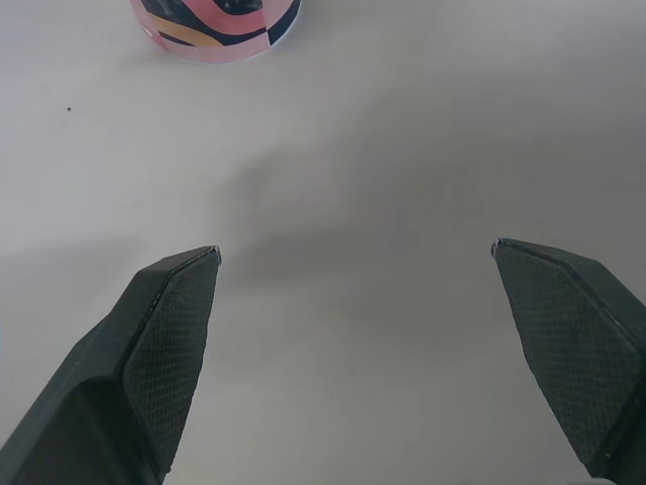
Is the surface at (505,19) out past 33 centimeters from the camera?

No

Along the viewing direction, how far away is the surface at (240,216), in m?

0.135 meters

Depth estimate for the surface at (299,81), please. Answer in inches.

5.9 inches

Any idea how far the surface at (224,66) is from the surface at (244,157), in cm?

4.0 centimeters

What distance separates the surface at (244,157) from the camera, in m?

0.141 meters

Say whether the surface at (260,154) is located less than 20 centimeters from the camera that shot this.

Yes

